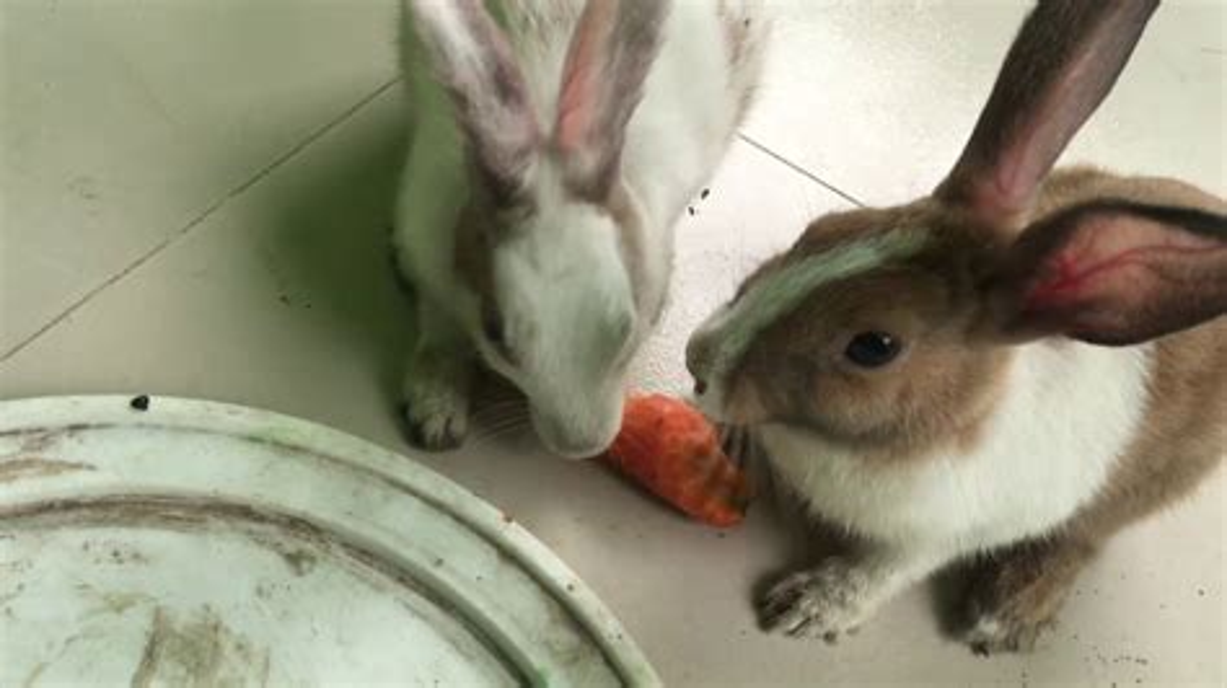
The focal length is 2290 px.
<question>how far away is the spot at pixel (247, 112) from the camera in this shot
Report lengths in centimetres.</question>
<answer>About 86.1 centimetres from the camera.</answer>
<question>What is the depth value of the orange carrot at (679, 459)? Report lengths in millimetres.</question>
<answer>Close to 794 millimetres.</answer>
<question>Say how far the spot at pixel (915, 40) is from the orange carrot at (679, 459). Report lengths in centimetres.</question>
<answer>Straight line: 23.7 centimetres.</answer>
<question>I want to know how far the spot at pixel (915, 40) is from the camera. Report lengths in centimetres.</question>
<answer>Maybe 93.3 centimetres.</answer>
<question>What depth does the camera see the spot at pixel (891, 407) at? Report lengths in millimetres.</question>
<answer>Roughly 678 millimetres from the viewpoint.</answer>
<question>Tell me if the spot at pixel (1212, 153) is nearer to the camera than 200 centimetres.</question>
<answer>yes</answer>
